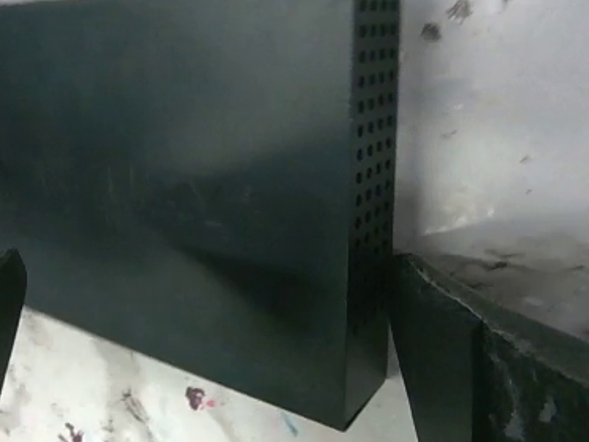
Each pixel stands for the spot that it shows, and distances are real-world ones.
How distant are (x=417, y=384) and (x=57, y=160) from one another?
0.373ft

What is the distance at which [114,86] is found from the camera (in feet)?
0.502

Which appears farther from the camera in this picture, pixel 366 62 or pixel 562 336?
pixel 366 62

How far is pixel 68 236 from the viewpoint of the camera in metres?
0.179

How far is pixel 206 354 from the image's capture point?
16.1 centimetres

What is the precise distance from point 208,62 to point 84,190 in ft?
0.192

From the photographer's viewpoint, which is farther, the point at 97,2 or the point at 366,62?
the point at 97,2

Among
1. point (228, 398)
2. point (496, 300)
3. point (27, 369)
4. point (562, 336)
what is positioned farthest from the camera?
point (27, 369)

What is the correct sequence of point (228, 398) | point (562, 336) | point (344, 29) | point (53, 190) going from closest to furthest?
point (562, 336) < point (344, 29) < point (53, 190) < point (228, 398)

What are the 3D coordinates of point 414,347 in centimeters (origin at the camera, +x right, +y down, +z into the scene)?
(2.4, 2.6, 13.2)

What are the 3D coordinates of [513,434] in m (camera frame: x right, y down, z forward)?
(0.029, 0.029, 0.088)

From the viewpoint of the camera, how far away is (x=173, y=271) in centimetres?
16.0

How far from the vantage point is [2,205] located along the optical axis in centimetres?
19.3

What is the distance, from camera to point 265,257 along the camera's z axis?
0.469 ft

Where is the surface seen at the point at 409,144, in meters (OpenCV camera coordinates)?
(0.026, -0.018, 0.146)

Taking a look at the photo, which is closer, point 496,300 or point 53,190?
point 496,300

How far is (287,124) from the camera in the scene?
131mm

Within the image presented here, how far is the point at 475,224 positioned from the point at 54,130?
0.114 meters

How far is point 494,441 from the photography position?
0.309ft

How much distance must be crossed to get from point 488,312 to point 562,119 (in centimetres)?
4.7

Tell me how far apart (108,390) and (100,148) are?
111 millimetres

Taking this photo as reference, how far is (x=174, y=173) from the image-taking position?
15.0 centimetres

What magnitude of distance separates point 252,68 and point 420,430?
0.082m
